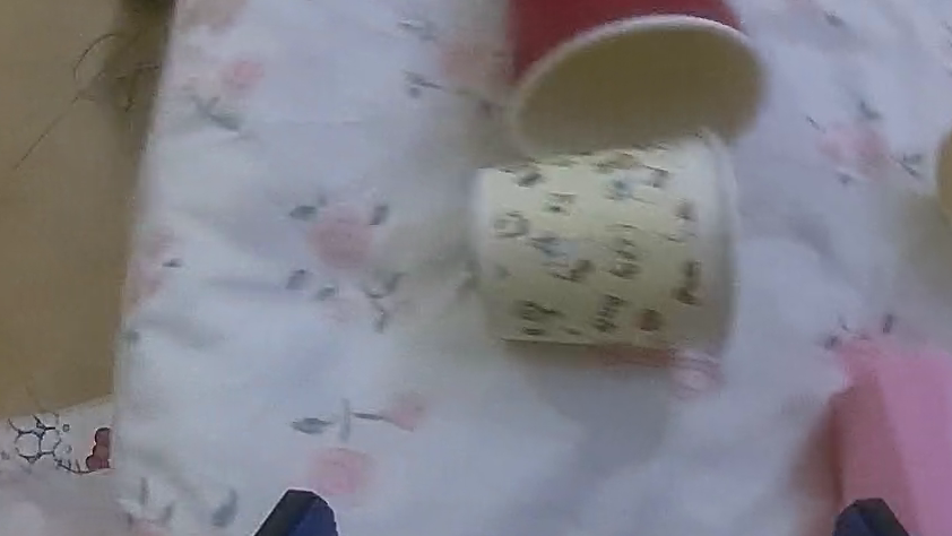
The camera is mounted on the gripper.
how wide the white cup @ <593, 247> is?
Around 0.069 m.

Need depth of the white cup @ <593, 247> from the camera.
Around 0.185 m.

